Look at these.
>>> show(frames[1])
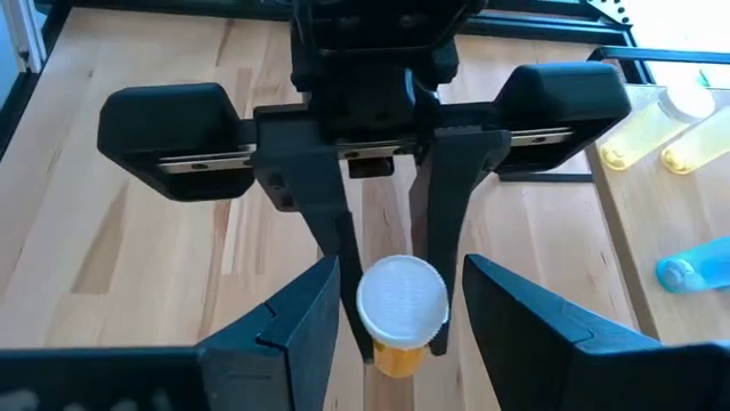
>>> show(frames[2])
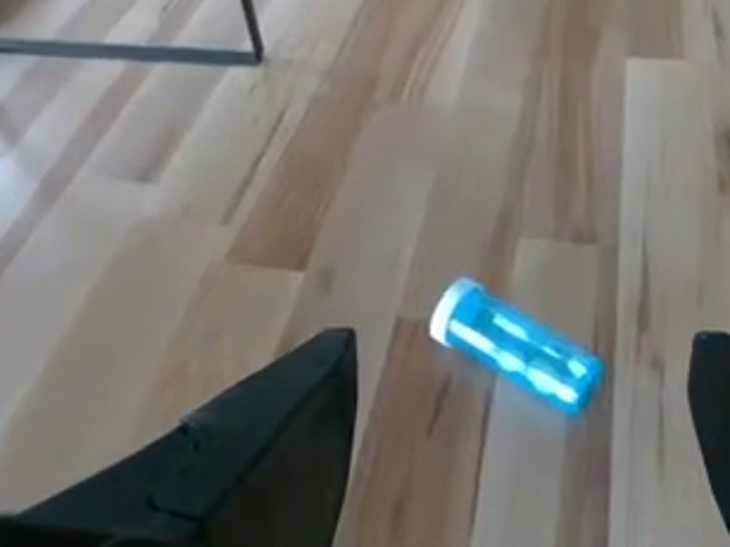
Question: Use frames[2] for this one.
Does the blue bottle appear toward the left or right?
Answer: right

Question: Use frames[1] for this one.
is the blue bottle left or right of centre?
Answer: right

